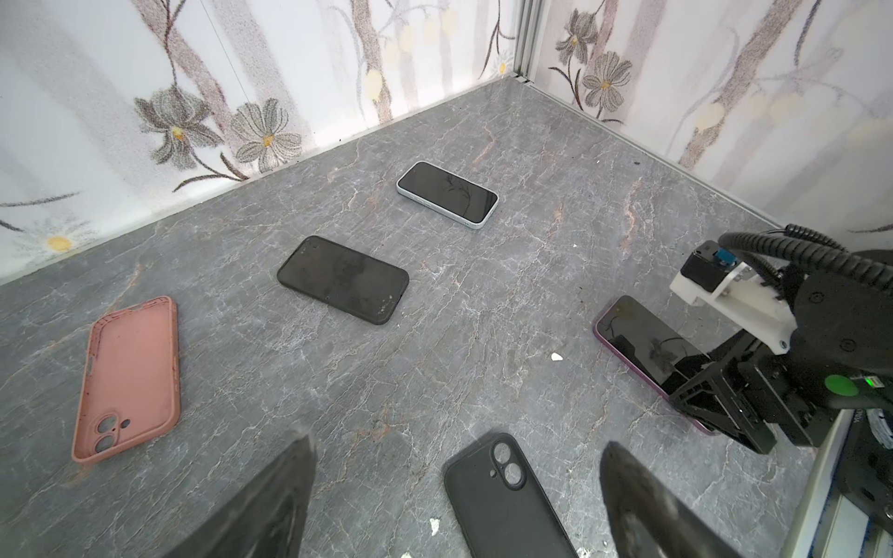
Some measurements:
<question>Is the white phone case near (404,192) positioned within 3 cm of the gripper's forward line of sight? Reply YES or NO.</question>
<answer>NO</answer>
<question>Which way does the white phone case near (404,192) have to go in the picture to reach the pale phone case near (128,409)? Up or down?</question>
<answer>down</answer>
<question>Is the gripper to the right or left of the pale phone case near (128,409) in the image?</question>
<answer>right</answer>
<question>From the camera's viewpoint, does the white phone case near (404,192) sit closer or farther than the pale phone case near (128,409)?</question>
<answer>farther</answer>
